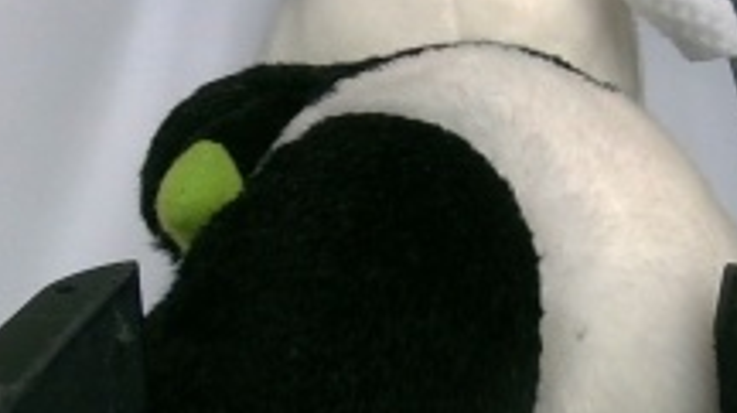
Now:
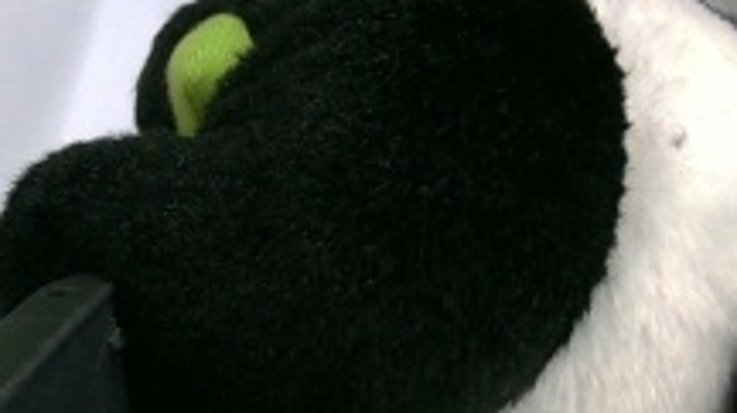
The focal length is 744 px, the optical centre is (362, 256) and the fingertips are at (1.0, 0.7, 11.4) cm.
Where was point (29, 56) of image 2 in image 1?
[78, 32]
